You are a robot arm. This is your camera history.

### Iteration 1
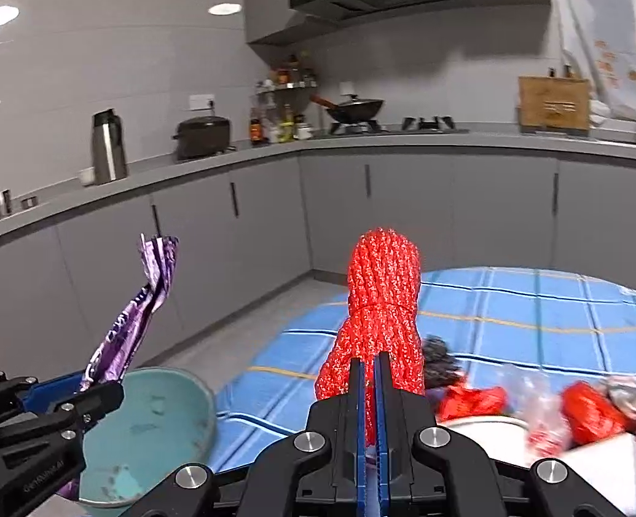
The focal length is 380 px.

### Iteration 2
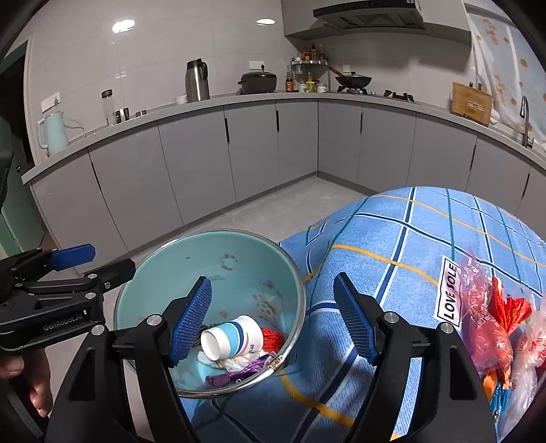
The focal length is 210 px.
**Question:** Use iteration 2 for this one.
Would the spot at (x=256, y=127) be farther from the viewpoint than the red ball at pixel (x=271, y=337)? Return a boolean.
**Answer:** True


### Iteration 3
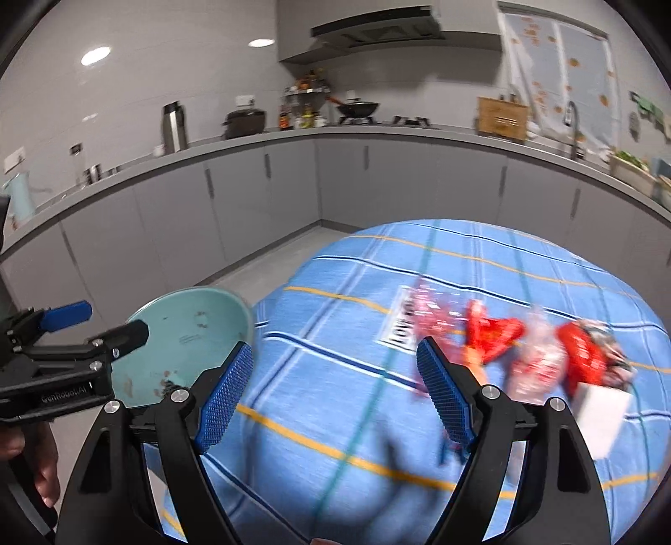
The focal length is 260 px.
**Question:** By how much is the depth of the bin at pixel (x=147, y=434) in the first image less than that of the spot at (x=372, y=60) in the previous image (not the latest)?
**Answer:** 2.9 feet.

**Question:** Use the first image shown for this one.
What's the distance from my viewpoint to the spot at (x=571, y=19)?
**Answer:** About 4.2 feet.

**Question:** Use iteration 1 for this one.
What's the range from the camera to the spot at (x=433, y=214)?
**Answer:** About 5.1 feet.

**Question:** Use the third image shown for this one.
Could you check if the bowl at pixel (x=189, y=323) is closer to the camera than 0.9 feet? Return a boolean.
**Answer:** False

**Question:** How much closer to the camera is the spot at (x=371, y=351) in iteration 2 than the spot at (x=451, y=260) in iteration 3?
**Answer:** 0.9 feet.

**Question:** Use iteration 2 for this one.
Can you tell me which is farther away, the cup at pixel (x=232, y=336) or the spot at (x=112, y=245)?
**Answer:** The spot at (x=112, y=245).

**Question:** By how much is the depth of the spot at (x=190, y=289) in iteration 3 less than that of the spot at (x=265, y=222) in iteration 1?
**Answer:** 4.8 feet.

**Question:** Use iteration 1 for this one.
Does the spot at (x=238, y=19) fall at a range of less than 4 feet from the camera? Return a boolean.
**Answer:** False

